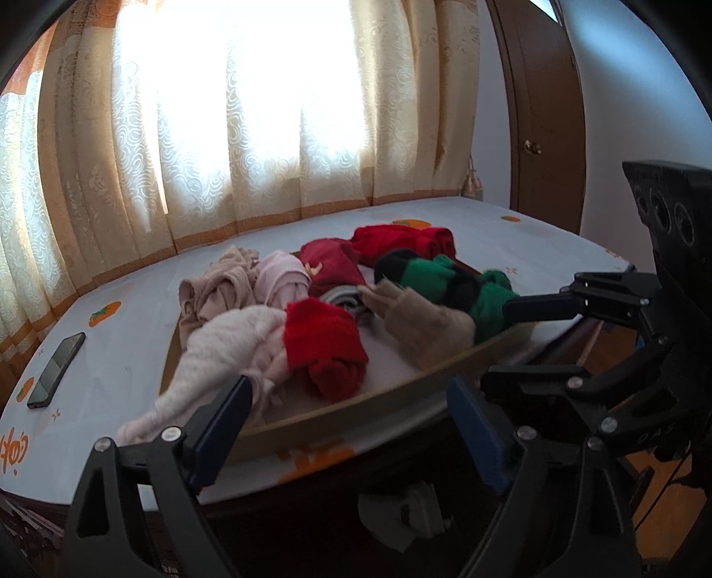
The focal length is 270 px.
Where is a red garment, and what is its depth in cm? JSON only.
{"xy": [322, 340], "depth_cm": 16.8}
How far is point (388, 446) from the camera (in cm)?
14.4
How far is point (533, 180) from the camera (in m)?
0.860
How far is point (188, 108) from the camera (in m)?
0.407
